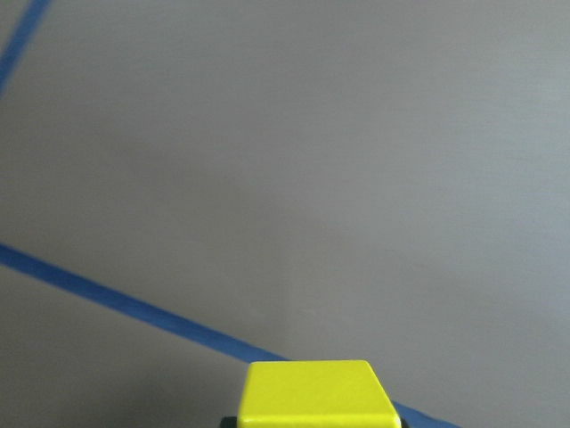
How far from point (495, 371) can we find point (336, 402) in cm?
15.5

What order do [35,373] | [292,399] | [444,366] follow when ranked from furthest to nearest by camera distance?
[444,366] → [35,373] → [292,399]

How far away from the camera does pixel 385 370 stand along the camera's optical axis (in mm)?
236

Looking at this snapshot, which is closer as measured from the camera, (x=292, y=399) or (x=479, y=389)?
(x=292, y=399)

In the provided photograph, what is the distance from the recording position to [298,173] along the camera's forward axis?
0.237 m

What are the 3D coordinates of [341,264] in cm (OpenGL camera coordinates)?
(3.2, -2.7, -23.7)

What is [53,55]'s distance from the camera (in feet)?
0.741

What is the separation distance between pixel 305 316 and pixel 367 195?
78 mm

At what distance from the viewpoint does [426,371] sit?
0.783 feet

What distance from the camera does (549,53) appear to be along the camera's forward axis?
0.258 metres

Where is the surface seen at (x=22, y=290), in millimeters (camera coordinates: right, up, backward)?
(-138, -39, -217)

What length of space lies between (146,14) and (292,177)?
0.404ft

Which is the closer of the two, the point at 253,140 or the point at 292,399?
the point at 292,399

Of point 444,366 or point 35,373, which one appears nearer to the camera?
point 35,373

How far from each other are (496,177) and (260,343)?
0.560ft

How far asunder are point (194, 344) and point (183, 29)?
0.576ft

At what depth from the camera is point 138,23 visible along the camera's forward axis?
23.2 centimetres

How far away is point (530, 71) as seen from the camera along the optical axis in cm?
25.6

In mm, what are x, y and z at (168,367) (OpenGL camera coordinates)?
(-63, -81, -223)

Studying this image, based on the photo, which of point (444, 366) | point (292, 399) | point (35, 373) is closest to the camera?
point (292, 399)

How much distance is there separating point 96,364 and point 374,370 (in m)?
0.151

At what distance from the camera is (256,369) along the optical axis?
0.158m

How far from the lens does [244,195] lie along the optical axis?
0.233 meters
